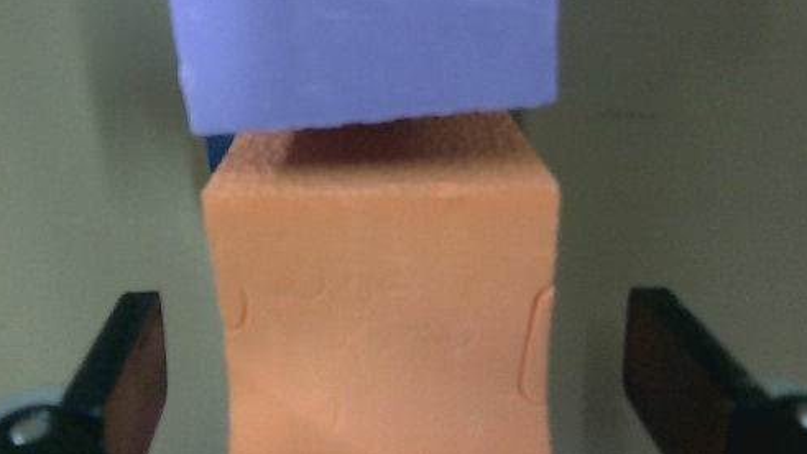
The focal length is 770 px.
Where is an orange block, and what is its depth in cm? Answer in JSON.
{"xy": [385, 252], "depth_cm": 13.3}
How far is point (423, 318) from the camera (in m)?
0.136
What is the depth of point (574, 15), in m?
0.195
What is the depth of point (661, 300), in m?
0.136
